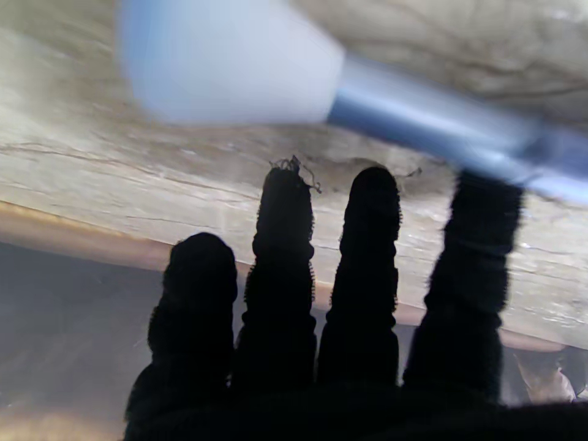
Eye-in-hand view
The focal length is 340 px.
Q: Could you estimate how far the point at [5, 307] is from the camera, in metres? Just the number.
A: 0.325
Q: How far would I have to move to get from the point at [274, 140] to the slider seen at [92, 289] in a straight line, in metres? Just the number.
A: slider not found
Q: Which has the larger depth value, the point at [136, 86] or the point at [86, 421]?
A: point at [86, 421]
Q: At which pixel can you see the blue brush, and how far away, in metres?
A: [364, 103], 0.074 m
